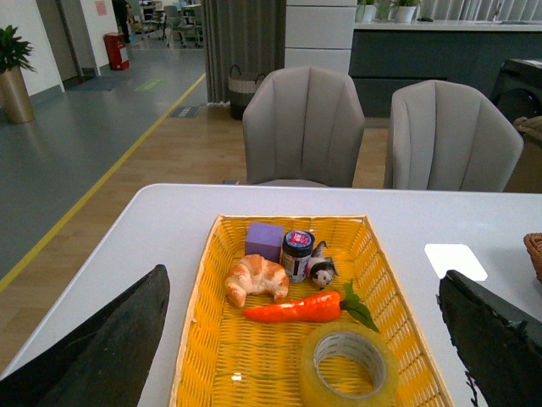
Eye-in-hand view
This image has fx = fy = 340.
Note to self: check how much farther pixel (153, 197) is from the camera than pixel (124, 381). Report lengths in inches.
28.8

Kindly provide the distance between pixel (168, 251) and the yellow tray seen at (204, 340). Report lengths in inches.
10.1

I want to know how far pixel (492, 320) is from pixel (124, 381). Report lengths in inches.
3.4

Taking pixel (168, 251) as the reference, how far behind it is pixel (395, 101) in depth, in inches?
18.0

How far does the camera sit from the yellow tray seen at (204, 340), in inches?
16.4

